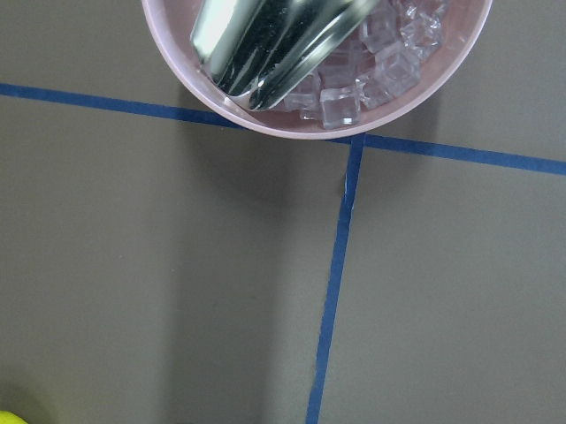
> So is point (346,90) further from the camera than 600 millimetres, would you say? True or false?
false
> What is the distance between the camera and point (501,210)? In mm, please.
315
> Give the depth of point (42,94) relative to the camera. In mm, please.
346
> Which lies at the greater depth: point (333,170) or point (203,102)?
point (333,170)
